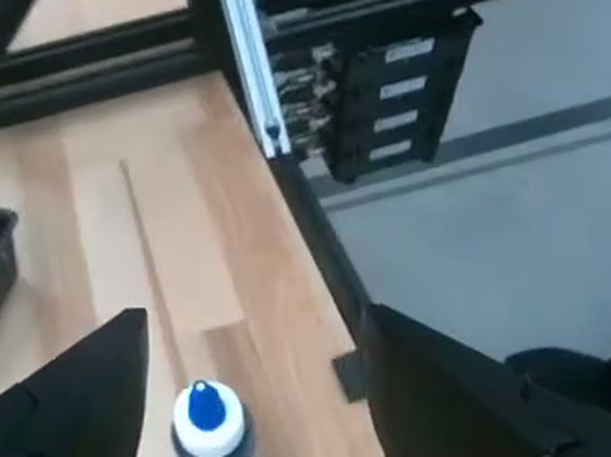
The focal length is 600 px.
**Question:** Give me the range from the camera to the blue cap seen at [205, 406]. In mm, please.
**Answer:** About 225 millimeters from the camera.

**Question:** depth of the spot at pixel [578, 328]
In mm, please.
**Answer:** Maybe 1257 millimeters.

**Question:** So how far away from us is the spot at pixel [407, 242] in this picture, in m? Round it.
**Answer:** I'd estimate 1.38 meters.

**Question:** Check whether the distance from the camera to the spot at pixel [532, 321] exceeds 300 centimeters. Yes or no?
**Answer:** No

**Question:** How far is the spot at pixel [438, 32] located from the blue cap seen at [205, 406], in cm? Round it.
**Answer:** I'd say 47 centimeters.

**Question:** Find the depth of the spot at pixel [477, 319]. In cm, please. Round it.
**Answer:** That's 126 centimeters.

